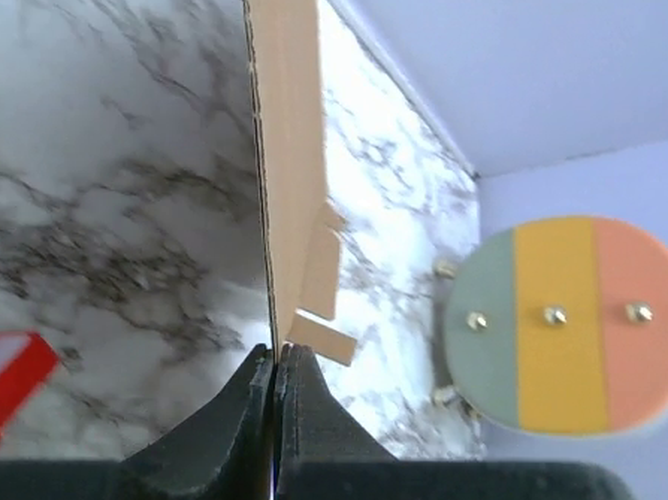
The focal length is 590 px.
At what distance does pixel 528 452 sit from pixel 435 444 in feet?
0.83

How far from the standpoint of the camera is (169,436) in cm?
8.5

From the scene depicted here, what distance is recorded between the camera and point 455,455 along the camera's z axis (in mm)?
686

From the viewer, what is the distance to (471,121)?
31.84 inches

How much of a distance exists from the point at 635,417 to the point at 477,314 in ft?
0.58

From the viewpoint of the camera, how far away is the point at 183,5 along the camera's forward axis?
36.0cm

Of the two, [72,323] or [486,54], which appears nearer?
[72,323]

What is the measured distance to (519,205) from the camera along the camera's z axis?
93.6 centimetres

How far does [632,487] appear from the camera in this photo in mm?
750

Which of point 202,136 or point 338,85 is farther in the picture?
point 338,85

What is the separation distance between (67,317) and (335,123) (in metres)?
0.32

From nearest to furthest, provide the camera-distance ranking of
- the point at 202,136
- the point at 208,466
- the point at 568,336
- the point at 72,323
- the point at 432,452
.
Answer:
the point at 208,466 → the point at 72,323 → the point at 202,136 → the point at 568,336 → the point at 432,452

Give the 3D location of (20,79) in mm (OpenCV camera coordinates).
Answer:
(-138, -75, 255)

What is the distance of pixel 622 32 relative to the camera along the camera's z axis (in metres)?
0.64

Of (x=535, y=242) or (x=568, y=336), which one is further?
(x=535, y=242)

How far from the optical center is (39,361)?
203 millimetres

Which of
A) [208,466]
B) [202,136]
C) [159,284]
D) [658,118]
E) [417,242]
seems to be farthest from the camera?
[658,118]

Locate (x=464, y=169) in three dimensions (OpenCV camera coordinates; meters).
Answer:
(0.191, -0.118, 0.883)

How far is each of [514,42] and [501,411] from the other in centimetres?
39.4

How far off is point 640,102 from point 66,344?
75.0 cm

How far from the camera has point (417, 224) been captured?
2.202 feet

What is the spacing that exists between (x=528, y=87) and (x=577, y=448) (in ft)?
1.58

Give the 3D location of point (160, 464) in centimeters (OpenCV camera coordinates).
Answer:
(-2.2, 2.7, 7.2)
